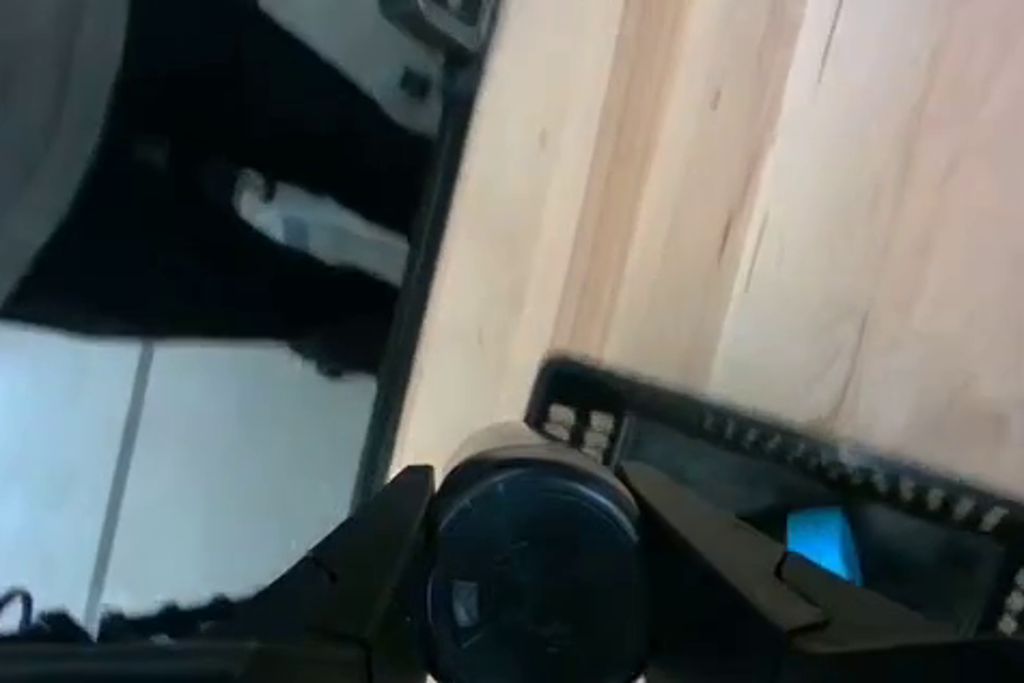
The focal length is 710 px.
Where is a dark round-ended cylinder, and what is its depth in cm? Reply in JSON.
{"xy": [529, 587], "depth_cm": 8.0}
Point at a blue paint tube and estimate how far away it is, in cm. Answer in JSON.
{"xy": [822, 537], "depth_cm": 20.5}
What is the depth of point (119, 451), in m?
1.653
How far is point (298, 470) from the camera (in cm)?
130.7
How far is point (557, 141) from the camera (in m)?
0.309
